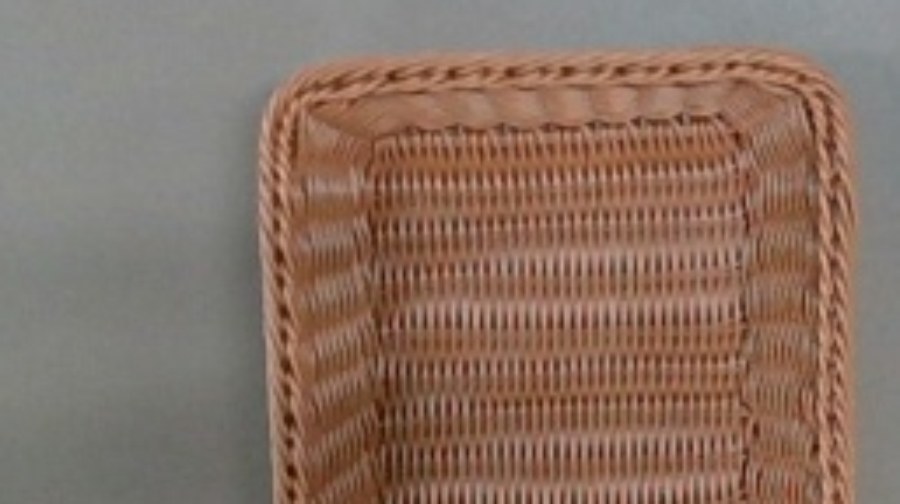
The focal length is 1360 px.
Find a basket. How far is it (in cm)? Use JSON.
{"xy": [555, 274], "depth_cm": 61.9}
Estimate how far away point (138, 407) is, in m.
0.622
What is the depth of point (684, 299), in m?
0.622
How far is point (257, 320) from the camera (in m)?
0.619
